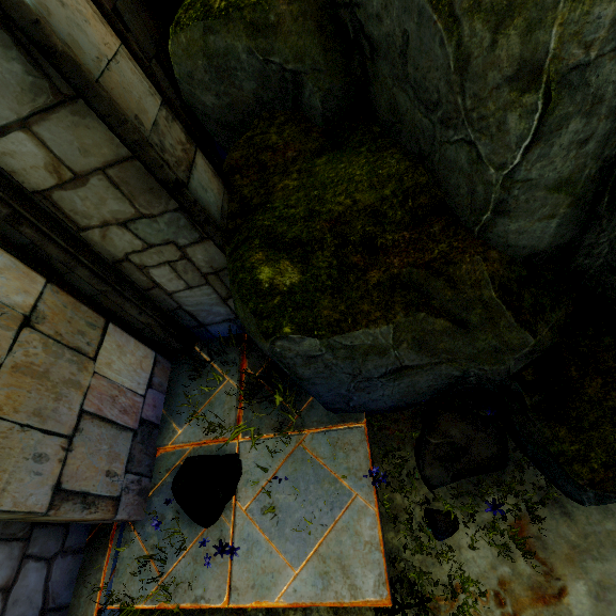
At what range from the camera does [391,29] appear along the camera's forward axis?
209cm

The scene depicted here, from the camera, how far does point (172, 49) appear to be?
3313 mm

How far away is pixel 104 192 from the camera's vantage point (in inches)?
86.6

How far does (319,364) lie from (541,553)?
6.22ft

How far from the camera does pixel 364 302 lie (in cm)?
214

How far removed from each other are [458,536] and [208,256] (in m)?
2.75

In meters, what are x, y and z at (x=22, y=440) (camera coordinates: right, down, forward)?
(-1.80, 0.84, 2.14)

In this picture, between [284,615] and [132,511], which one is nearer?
[284,615]

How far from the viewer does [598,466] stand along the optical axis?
5.96 ft

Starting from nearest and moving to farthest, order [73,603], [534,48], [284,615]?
[534,48], [284,615], [73,603]

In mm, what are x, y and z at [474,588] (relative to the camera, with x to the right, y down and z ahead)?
(1091, 1840, 2208)

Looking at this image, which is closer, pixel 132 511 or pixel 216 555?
pixel 216 555

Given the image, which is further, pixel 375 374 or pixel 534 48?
pixel 375 374

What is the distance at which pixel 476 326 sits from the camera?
6.96ft

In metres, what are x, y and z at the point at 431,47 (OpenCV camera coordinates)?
(0.63, -1.32, 1.76)

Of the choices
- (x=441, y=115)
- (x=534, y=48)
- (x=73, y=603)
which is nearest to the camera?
(x=534, y=48)

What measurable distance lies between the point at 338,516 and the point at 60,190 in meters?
2.93

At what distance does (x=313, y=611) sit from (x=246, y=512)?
0.80m

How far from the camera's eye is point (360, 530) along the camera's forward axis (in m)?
2.42

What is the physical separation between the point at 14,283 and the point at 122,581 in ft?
8.04

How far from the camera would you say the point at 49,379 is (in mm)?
2390

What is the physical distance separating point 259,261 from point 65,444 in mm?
1901

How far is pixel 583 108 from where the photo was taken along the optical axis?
4.64ft
